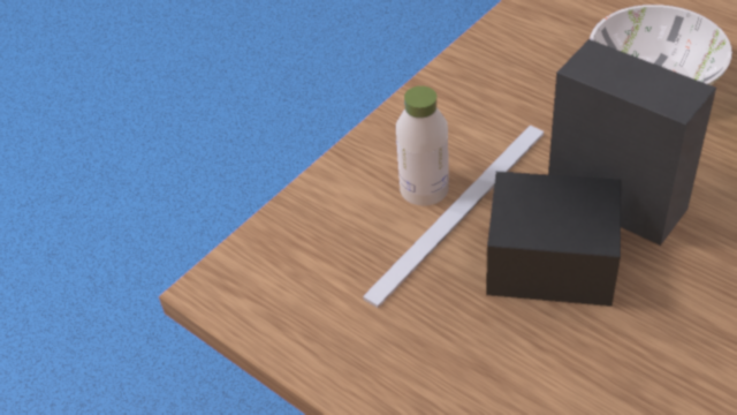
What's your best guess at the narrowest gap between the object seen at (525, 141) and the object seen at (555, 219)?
26 mm
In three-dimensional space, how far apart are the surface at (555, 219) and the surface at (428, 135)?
142 mm
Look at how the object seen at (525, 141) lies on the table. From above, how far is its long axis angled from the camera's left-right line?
51 deg
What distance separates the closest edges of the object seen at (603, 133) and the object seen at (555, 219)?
7 mm
